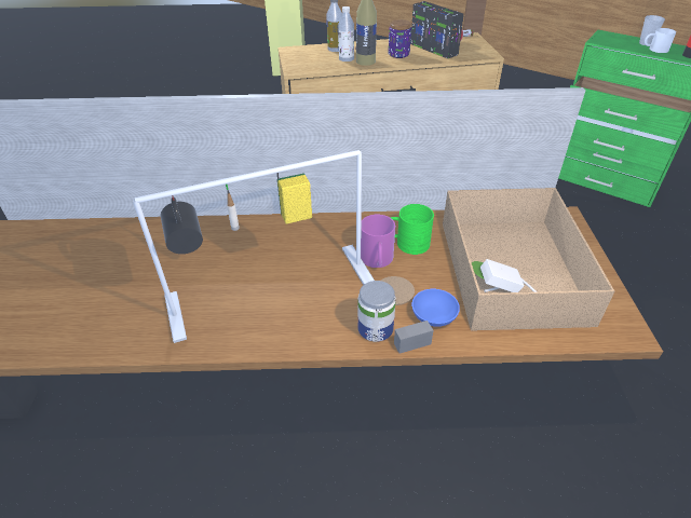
Operator: Estimate depth: the jar at (376, 311). (in m) Roughly is fine. Digits only.
Robot: 1.1
Operator: 0.8 m — is the bowl at (435, 307) closer than that to the camera? Return a boolean.
Robot: False
Operator: Tell me how far into the scene the spot at (599, 219) sits, measured from the camera. (in m) Roughly is fine. Digits only.
Robot: 2.5
Operator: Depth of the mug at (377, 246) from the viewer, in m? Roughly is fine. Digits only.
Robot: 1.3
Operator: Depth reading at the box at (501, 276), in m? Roughly is fine. Digits only.
Robot: 1.3
Operator: how far away is the spot at (532, 213) from the camera in this shot
(in m) Roughly is fine. Digits only.
Robot: 1.5
Operator: Length of the straight line joining the box at (501, 276) and the bowl at (435, 307), in m? Roughly is fine. Digits only.
Robot: 0.2
